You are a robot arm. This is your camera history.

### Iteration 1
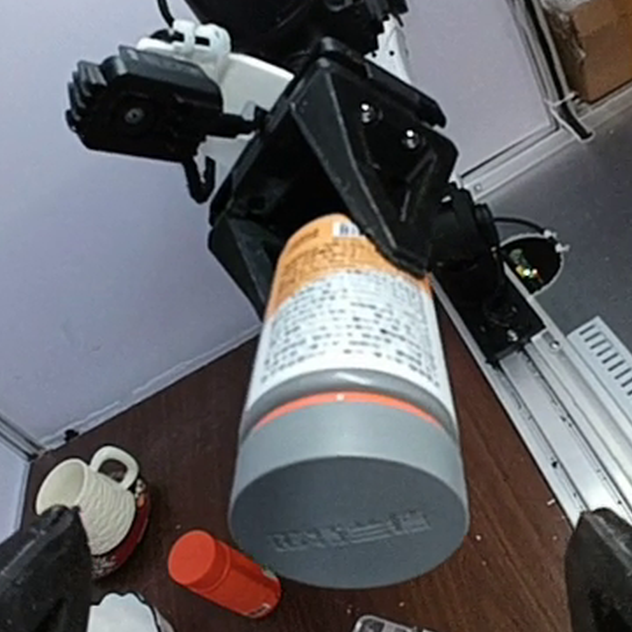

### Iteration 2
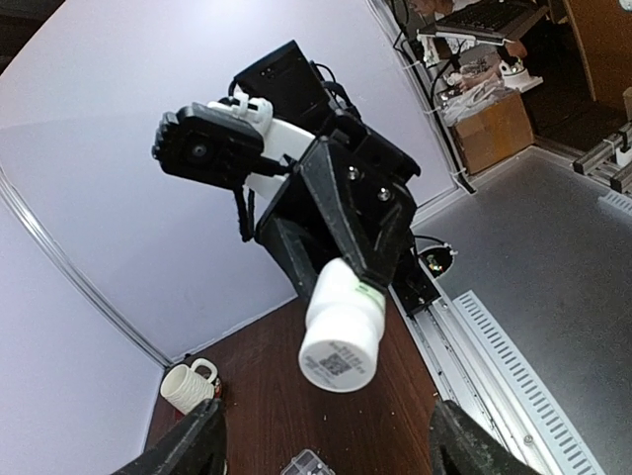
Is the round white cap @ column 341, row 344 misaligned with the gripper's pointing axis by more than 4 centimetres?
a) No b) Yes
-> a
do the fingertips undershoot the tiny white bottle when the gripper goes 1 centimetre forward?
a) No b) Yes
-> b
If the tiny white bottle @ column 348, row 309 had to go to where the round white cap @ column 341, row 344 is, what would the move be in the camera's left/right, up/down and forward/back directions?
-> 0.3 centimetres left, 0.9 centimetres down, 1.1 centimetres back.
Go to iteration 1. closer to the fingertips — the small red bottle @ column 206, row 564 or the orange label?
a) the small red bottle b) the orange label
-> b
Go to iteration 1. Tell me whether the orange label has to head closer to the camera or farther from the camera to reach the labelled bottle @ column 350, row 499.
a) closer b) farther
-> a
